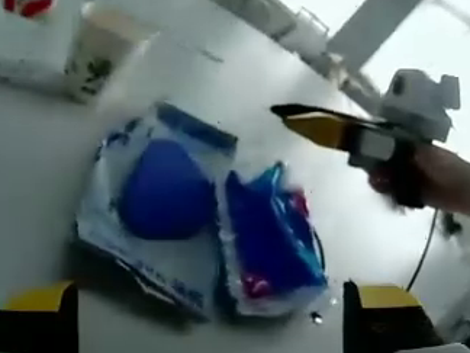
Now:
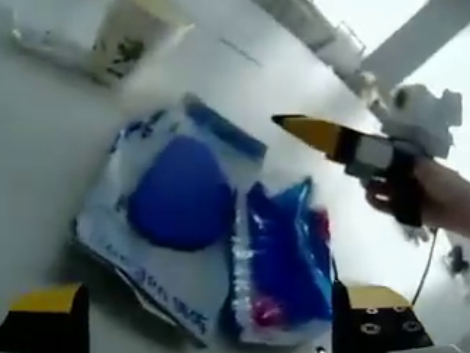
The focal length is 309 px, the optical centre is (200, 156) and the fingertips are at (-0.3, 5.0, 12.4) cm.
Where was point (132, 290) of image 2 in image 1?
[134, 277]
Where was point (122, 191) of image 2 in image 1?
[111, 194]
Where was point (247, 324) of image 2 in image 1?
[240, 298]
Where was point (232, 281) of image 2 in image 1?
[222, 261]
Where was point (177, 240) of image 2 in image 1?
[167, 232]
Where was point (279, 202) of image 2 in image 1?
[254, 187]
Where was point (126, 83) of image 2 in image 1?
[100, 98]
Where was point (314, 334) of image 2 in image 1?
[305, 302]
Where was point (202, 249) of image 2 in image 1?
[191, 236]
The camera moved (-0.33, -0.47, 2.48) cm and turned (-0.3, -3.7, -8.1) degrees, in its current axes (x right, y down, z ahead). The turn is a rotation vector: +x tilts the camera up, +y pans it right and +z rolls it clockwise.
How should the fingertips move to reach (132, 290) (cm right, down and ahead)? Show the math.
In image 1: (134, 277)
Lens distortion: too large to triangulate
Depth ≈ 16.7 cm
Right of the camera ≈ -4.0 cm
Down from the camera ≈ 7.9 cm
From the fingertips = (right, down, depth) - fingertips = (-4.0, 7.9, 16.7) - (-0.3, 5.0, 12.4) = (-3.7, 2.9, 4.3) cm
Between the fingers? no
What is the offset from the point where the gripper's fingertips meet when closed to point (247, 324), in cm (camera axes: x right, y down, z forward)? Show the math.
In image 1: (240, 298)
Lens distortion: too large to triangulate
Depth ≈ 18.0 cm
Right of the camera ≈ 3.1 cm
Down from the camera ≈ 11.0 cm
From the fingertips = (right, down, depth) - fingertips = (3.1, 11.0, 18.0) - (-0.3, 5.0, 12.4) = (3.4, 6.0, 5.6) cm
Between the fingers? no
